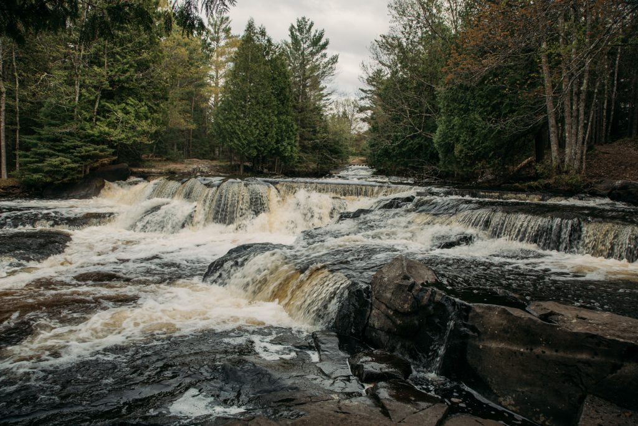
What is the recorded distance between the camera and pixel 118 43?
17031 millimetres

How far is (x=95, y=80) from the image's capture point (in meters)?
16.0

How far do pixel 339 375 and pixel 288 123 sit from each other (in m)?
19.2

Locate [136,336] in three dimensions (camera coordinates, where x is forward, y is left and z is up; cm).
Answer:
(434, 230, -156)

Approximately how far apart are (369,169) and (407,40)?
1059 cm

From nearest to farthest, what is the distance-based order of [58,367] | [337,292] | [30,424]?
[30,424]
[58,367]
[337,292]

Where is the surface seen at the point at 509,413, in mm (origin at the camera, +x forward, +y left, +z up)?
(2936, -1632, -1710)

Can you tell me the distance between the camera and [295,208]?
12695 millimetres

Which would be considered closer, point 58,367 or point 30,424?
point 30,424

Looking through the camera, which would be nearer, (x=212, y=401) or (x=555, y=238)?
(x=212, y=401)

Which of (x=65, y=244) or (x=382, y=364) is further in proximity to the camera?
(x=65, y=244)

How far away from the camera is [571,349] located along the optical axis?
2.89m

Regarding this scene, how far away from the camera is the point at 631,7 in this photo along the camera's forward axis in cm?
503

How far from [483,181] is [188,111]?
2418cm

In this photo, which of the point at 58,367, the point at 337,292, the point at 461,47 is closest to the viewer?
the point at 58,367

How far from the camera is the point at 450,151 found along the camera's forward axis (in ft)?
50.7

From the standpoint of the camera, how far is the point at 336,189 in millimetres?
13211

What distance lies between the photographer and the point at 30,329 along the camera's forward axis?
434 cm

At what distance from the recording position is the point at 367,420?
2568mm

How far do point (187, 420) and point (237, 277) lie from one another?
12.2ft

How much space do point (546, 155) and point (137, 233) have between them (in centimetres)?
1753

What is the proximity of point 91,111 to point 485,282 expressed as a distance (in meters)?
18.7

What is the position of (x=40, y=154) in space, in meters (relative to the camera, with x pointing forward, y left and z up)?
(15.32, 12.44, 2.61)
